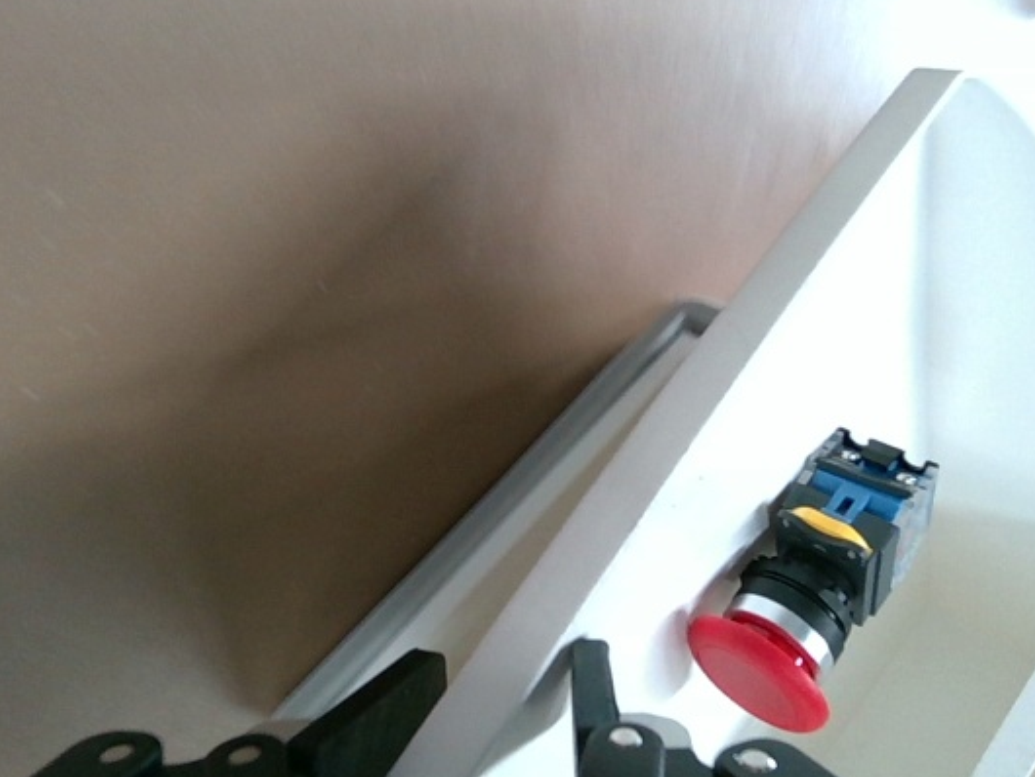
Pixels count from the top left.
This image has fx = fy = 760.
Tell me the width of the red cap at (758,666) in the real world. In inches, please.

I'd put it at 1.5 inches.

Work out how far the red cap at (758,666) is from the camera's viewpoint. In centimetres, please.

18.9 centimetres.

